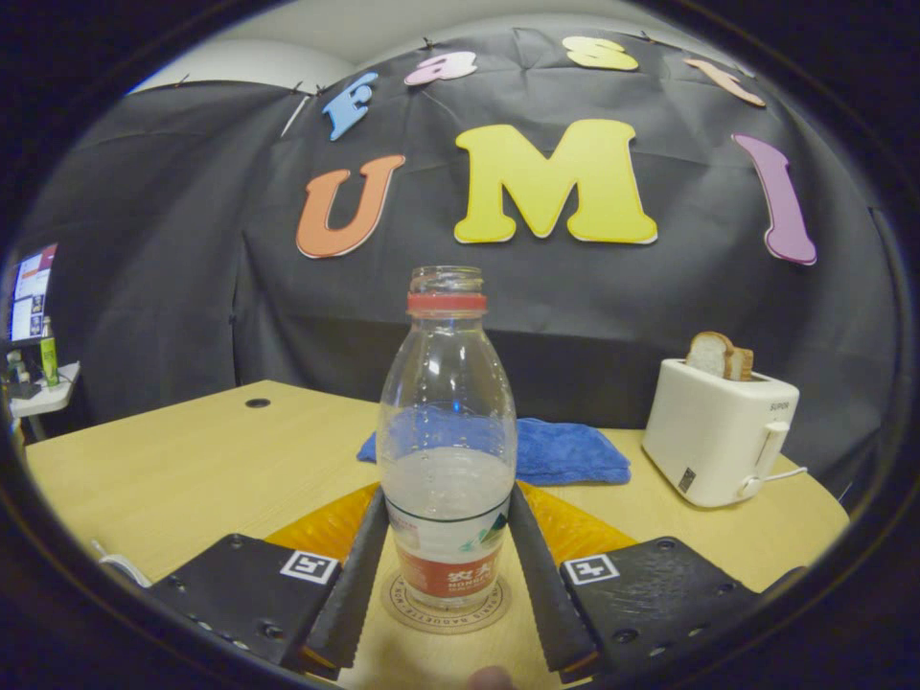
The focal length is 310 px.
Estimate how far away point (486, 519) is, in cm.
10.8
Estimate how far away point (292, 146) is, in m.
0.800
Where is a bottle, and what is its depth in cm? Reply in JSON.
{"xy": [445, 434], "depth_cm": 10.5}
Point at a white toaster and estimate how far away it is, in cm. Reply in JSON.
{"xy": [687, 444], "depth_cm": 28.3}
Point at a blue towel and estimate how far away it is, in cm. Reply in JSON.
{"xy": [568, 453], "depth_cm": 38.4}
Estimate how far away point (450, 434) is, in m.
0.105
